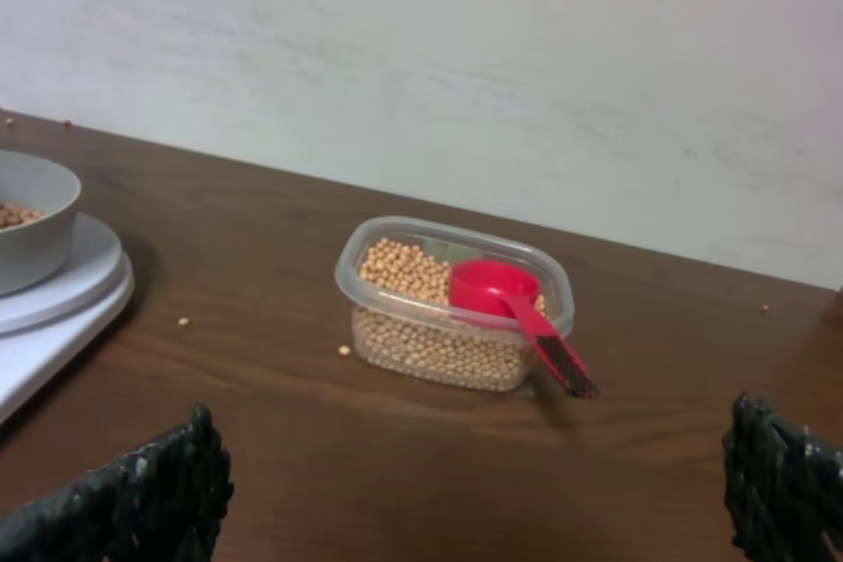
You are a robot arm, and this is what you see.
In the left-right direction, how far is the bowl at column 19, row 252 from the fingers, in centimetres? Answer in JSON. Positive means right. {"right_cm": -23.5}
Which is the shorter reach from the fingertips, the white scale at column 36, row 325 or the red scoop? Answer in JSON. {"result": "red scoop"}
how much further forward from the fingertips to the bowl at column 19, row 252
Use centimetres. Answer in JSON. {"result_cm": 17.1}
